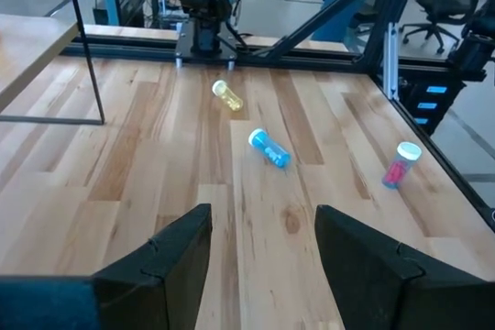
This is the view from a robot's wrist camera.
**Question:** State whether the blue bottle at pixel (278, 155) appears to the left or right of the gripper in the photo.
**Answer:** right

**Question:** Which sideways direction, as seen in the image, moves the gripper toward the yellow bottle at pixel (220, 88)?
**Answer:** left

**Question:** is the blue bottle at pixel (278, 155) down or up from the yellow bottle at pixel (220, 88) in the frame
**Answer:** down

